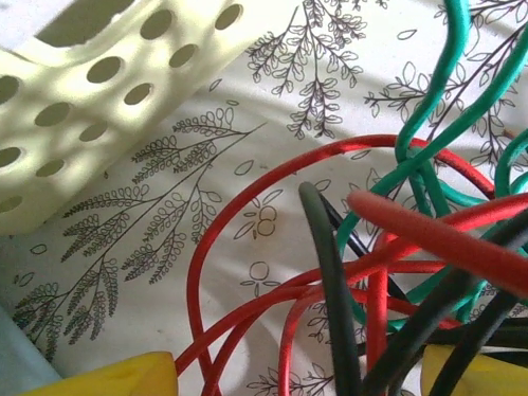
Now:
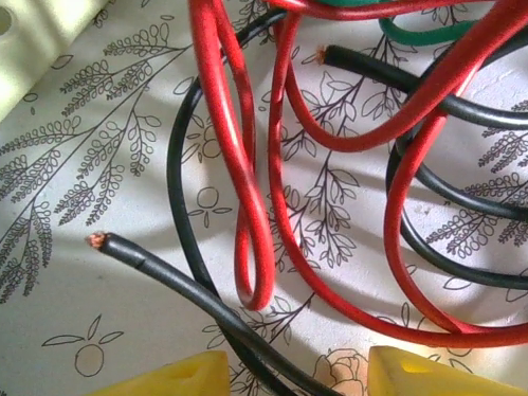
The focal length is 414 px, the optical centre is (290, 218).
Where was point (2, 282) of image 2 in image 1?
[72, 325]
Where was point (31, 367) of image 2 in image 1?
out of view
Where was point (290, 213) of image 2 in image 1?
hidden
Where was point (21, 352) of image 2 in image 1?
hidden
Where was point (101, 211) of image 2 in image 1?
[163, 272]
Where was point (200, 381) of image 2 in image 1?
on the gripper
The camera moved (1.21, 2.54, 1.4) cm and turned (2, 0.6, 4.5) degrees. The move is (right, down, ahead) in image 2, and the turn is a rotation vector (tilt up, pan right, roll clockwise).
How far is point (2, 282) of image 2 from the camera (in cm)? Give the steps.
Match in image 1: (72, 325)
Lens distortion: small
Corrected for the turn = (72, 325) rotated by (-2, -0.6, -4.5) degrees = (74, 358)
Shift in y = 358 - 282 = 76 px
Pixels from centre = 358 - 218 = 140 px
Depth = (focal length * move down - pixels from centre * move ahead) / shift = (414 * 2.54 - 140 * 1.4) / 76 = (1051.56 - 196) / 76 = 855.56 / 76 = 11.3 cm
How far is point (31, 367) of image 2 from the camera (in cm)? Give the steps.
Match in image 1: out of view, so can't triangulate
Depth by eye: about 10.8 cm
